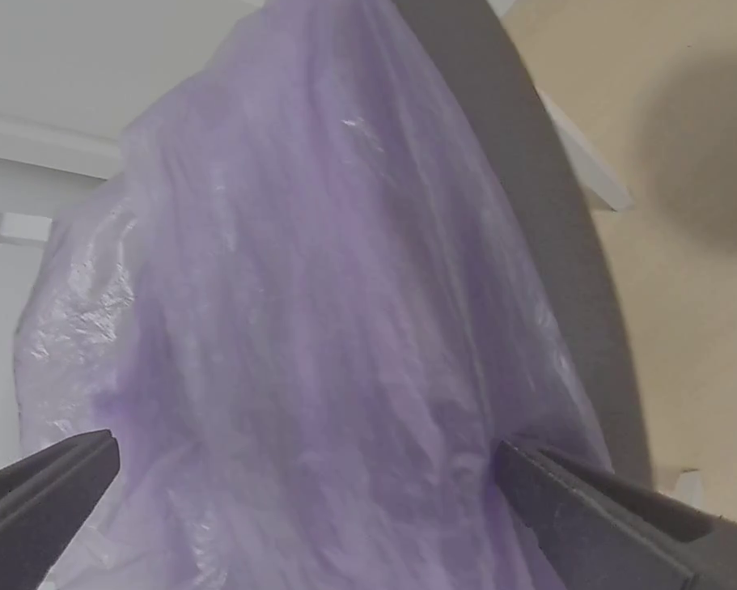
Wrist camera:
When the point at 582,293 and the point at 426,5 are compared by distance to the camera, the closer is the point at 582,293.
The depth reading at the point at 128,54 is 38.9 centimetres.
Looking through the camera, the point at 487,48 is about 12.4 centimetres away.
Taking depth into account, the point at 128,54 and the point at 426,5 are 43.5 centimetres apart.
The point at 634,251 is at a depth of 46.1 centimetres.
